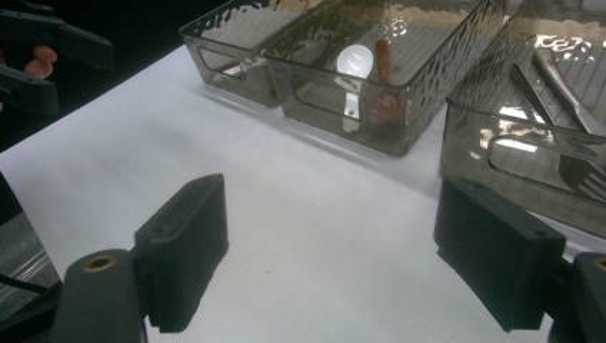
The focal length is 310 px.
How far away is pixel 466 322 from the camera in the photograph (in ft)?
0.610

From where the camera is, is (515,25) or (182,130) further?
(182,130)

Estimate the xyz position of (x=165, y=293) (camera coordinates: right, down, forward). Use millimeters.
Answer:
(-29, 26, 66)

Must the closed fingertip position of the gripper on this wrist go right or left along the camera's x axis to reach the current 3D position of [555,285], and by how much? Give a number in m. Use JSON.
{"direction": "right", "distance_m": 0.044}

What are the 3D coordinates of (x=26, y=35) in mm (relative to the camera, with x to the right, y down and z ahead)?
(-213, -106, 239)

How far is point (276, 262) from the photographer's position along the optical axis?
0.782 feet

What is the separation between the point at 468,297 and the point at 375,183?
11.0 centimetres

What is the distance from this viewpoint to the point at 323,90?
1.008 feet

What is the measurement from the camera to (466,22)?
273 mm

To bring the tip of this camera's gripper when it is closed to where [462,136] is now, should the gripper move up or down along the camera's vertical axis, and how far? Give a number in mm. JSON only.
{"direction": "up", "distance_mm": 31}

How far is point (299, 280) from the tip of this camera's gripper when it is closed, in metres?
0.134

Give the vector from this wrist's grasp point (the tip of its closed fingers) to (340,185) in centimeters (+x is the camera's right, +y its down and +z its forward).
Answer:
(2.5, 0.5, 16.3)

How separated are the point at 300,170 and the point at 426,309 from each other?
0.157 meters

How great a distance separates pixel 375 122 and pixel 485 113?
9.0 cm

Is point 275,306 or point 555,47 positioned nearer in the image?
point 275,306

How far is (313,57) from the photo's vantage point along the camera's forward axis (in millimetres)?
377

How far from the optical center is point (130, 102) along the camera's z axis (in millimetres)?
459

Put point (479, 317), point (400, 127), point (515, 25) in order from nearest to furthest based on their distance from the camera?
point (479, 317)
point (400, 127)
point (515, 25)

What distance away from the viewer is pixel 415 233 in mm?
231

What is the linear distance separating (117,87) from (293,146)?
354 mm

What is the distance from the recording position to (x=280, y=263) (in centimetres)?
23.7

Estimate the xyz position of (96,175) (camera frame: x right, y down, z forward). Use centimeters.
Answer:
(-24.0, 0.4, 35.9)

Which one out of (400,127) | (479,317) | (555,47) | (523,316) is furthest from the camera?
(555,47)

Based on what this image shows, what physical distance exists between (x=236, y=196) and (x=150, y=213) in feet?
0.284

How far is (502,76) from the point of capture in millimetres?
316

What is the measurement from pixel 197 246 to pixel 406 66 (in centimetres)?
36.4
